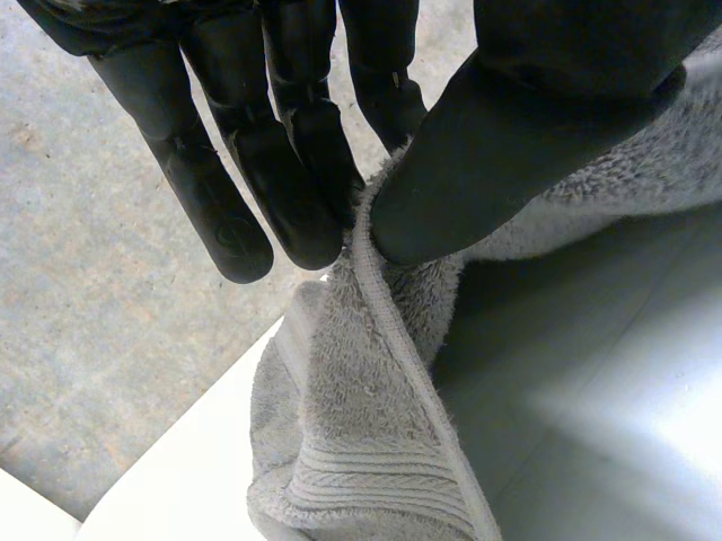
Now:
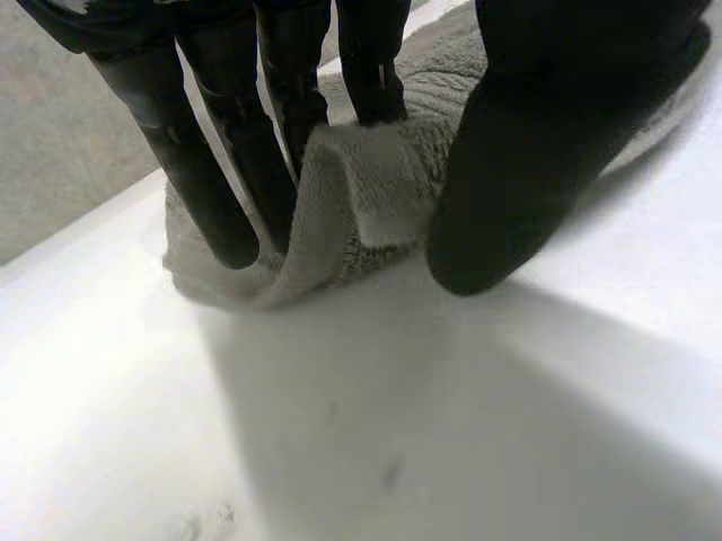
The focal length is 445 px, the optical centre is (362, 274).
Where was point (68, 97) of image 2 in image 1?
[175, 309]
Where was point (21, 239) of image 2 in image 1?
[150, 433]
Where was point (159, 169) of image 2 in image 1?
[251, 349]
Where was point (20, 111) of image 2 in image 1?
[142, 329]
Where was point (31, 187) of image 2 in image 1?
[154, 388]
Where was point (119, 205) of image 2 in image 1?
[223, 391]
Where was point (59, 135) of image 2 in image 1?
[171, 341]
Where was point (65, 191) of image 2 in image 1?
[180, 384]
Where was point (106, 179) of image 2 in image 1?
[210, 367]
